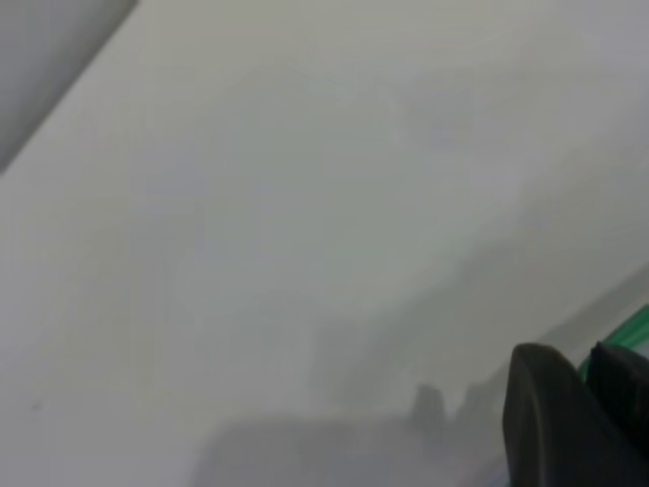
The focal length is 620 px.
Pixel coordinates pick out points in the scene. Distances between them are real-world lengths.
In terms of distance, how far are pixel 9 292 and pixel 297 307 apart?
9.5 centimetres

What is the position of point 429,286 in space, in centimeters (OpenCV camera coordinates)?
(3.2, 1.2, 20.0)

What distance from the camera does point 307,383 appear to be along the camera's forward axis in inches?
7.68

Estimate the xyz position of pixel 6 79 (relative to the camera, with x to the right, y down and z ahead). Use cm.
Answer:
(-11.8, -6.3, 22.9)

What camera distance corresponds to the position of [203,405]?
0.195 m

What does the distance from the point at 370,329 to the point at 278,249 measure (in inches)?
1.57

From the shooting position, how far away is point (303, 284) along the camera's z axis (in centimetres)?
20.1

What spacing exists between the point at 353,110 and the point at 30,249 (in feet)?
0.390

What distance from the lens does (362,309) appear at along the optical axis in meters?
0.199

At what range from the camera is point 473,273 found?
20.0cm

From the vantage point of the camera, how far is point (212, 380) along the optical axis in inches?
7.72

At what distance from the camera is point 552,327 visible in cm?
19.6

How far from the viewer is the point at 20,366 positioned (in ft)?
0.646

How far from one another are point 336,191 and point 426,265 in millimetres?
39

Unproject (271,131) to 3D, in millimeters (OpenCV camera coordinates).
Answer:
(-21, -42, 217)

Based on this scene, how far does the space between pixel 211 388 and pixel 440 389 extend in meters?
0.072

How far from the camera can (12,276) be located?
0.207 metres

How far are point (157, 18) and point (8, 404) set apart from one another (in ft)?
0.473
